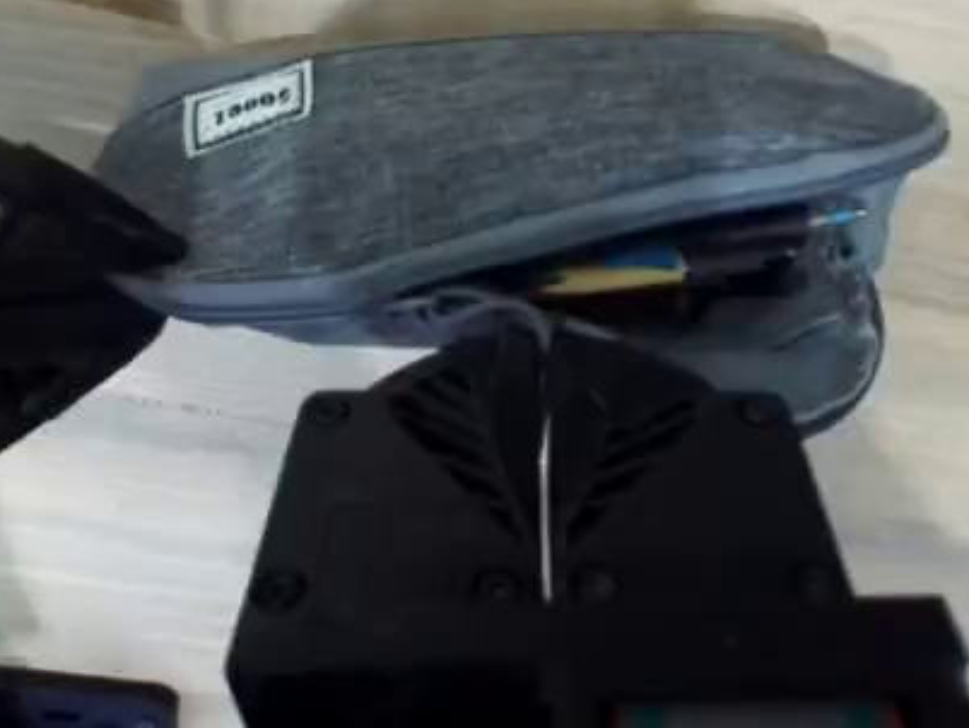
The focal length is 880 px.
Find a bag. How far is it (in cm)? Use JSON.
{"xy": [374, 177], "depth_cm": 21.2}
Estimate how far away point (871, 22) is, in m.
0.27
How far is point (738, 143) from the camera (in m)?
0.21
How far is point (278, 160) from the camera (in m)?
0.22
